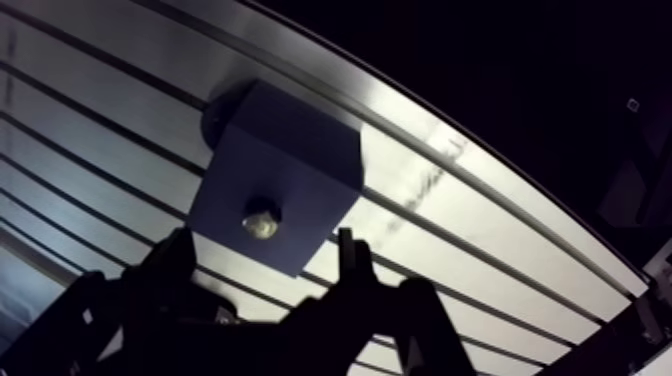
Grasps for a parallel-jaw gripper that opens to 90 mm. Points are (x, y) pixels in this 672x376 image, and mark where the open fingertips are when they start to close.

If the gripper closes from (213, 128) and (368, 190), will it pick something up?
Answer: Yes

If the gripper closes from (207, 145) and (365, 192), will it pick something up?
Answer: Yes

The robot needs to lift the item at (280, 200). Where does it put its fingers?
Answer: [[196, 166], [342, 222]]

